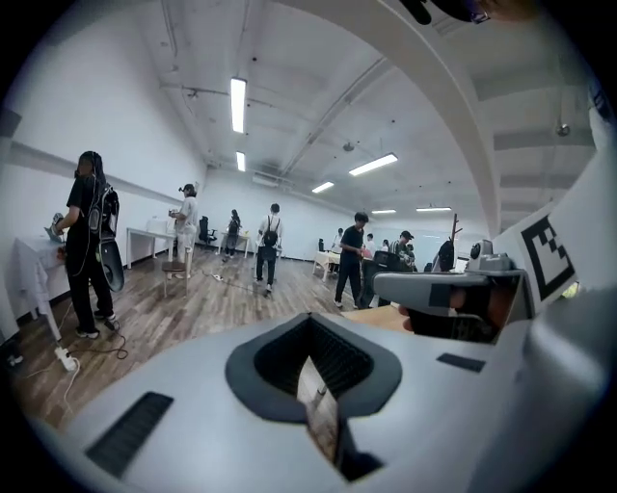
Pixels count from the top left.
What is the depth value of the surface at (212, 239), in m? 4.519m
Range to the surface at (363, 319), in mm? 799mm
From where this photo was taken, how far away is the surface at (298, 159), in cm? 388.7cm
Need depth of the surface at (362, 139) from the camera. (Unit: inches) 106.7in
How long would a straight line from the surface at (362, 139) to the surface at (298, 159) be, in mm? 1898mm
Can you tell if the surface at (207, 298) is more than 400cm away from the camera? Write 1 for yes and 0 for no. 0
